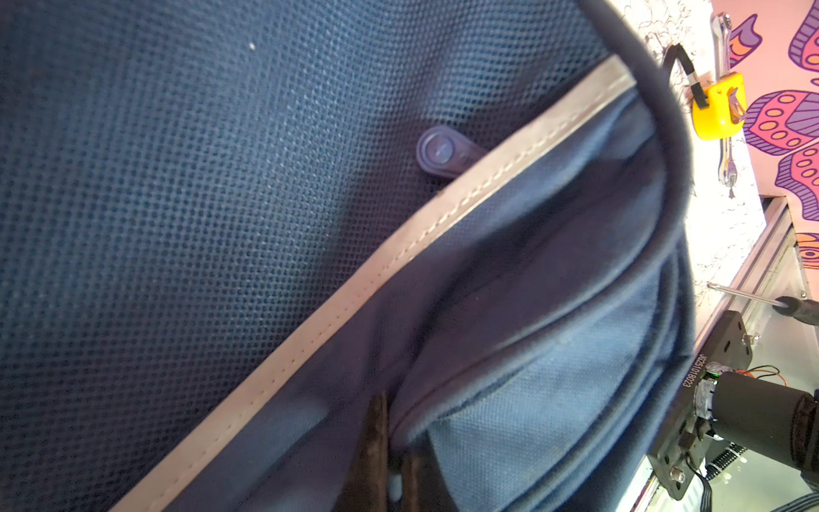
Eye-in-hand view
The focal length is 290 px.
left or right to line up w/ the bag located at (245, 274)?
left
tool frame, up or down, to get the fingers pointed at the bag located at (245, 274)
up
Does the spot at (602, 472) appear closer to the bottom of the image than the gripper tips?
yes
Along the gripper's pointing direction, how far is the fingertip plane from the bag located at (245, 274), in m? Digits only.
0.009
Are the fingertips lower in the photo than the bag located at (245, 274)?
yes
